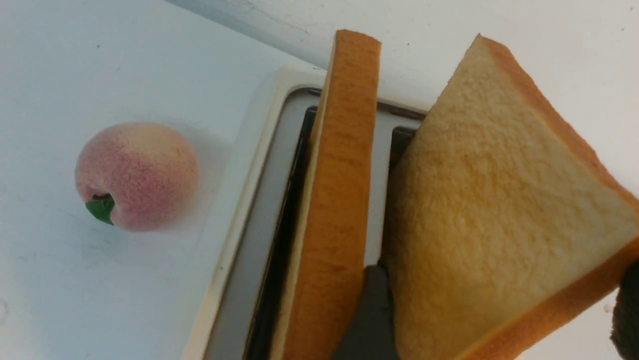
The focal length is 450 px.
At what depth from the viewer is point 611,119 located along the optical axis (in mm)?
403

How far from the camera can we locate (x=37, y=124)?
374mm

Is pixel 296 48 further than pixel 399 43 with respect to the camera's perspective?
Yes

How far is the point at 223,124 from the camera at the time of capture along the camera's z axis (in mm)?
407

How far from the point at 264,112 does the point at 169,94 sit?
9.89 inches

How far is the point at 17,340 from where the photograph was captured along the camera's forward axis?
0.283 meters

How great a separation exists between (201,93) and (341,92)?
309 mm

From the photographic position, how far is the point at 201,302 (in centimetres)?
14.4

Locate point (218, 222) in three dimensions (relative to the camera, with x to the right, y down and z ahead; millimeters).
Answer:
(-40, 12, 164)

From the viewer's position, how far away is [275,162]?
189 mm

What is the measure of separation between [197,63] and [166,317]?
249 mm

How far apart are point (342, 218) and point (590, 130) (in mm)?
387

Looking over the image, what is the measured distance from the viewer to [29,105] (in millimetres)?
383

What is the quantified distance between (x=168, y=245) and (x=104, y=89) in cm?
16.8

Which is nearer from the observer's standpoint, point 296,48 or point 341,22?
point 341,22

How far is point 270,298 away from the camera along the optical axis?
0.159 metres

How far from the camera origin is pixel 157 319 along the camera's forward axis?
306 mm

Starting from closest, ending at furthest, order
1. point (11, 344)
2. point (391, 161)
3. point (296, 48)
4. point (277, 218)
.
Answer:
point (277, 218) → point (391, 161) → point (11, 344) → point (296, 48)

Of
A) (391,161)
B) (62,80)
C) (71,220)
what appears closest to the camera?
(391,161)

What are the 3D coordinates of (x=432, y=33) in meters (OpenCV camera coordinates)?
(0.093, -0.140, 0.411)

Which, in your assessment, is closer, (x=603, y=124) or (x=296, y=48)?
(x=603, y=124)

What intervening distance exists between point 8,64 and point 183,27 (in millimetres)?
159

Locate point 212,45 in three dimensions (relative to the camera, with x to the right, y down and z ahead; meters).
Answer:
(-0.117, -0.144, 0.458)
